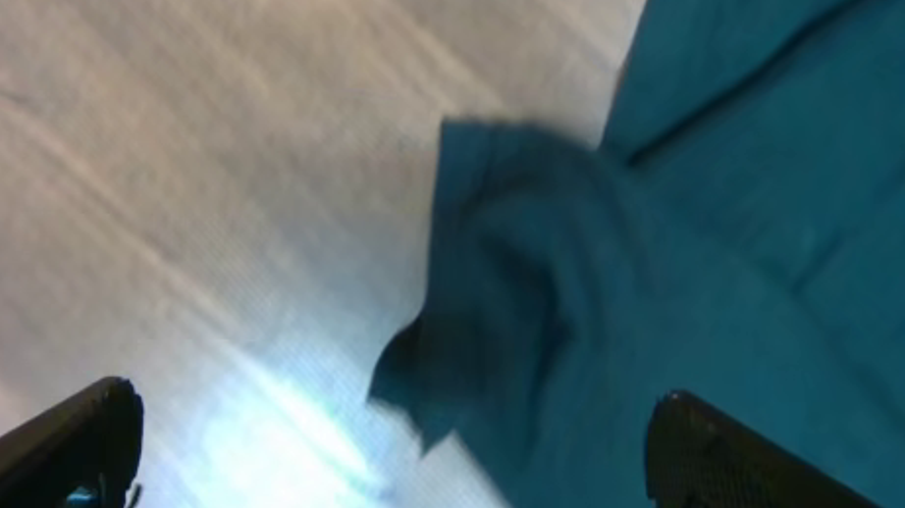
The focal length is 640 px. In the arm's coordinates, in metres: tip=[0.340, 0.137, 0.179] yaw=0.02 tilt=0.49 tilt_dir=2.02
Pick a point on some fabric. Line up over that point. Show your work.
Fabric: pixel (760, 257)
Spot straight below the gripper: (486, 264)
Gap right in the picture ≈ 0.109 m
Gap up in the picture ≈ 0.007 m
Picture right, in the arm's axes = (cos(yaw), sin(yaw)) = (cos(0.02), sin(0.02)) = (1.000, 0.020)
Picture up, in the arm's axes = (-sin(yaw), cos(yaw)) = (-0.020, 1.000)
Move = gap right × picture right + gap up × picture up = 0.109 × (1.000, 0.020) + 0.007 × (-0.020, 1.000) = (0.109, 0.009) m
New position = tip + move = (0.340, 0.137) + (0.109, 0.009) = (0.449, 0.146) m
Distance to move = √(0.109² + 0.009²) = 0.109 m
Lined up to begin with (within 0.02 m)? 0.109 ≥ 0.02, so no
